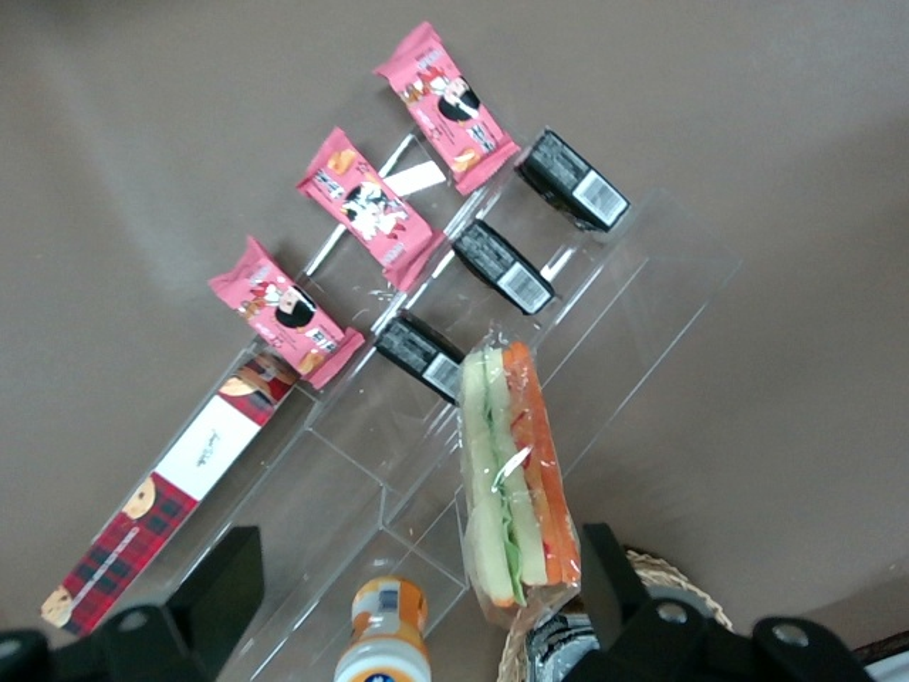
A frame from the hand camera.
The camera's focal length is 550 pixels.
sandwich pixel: <514, 485>
